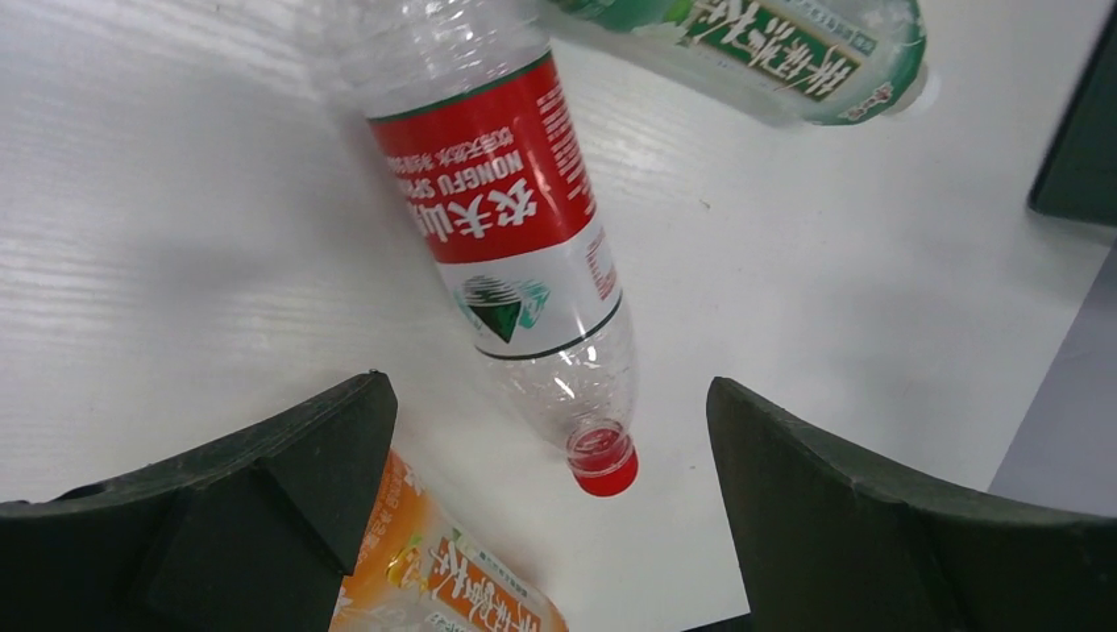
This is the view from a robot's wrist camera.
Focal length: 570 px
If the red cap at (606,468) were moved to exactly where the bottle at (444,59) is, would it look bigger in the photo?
yes
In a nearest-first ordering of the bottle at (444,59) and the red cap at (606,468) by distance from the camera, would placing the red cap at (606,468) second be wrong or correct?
correct
